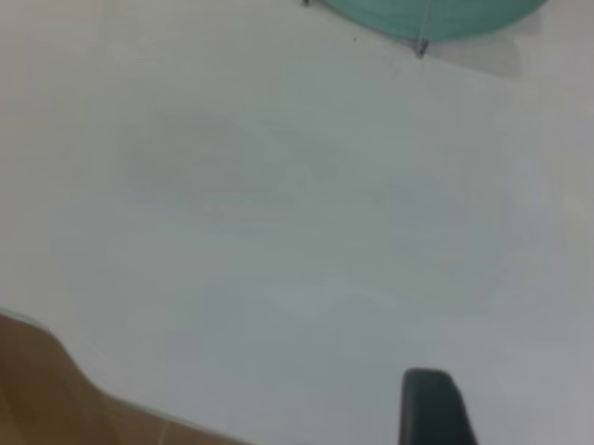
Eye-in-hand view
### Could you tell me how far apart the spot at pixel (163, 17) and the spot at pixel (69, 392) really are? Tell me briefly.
97.6 centimetres

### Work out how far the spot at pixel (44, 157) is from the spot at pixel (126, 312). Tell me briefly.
11.1 centimetres or so.

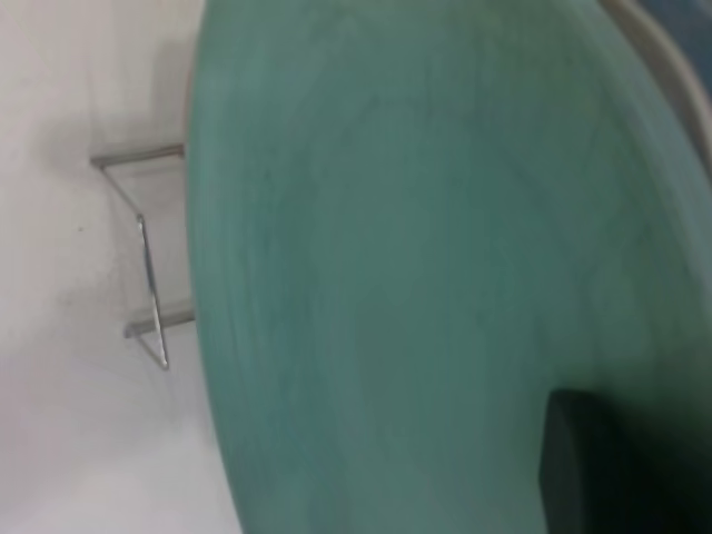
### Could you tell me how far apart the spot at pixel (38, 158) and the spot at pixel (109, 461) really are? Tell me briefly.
15.9 centimetres

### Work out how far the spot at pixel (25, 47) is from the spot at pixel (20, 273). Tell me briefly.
10.4 centimetres or so.

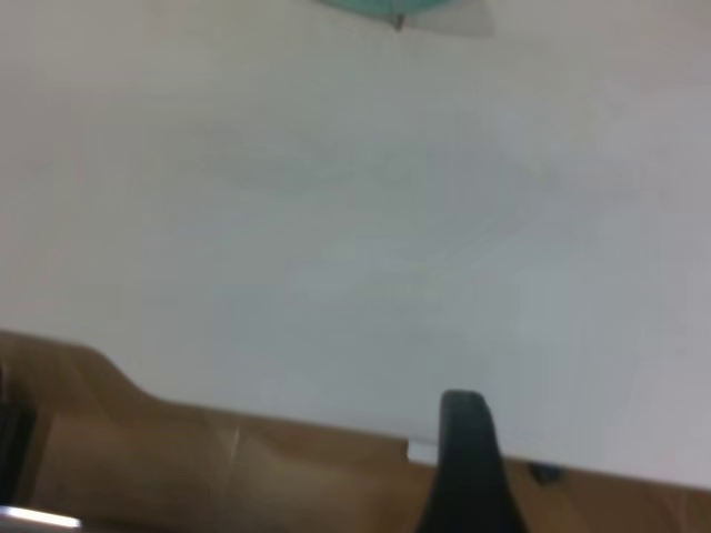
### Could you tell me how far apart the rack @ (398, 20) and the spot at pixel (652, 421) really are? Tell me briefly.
31.2 centimetres

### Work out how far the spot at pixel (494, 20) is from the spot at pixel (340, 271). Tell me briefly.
21.4 centimetres or so.

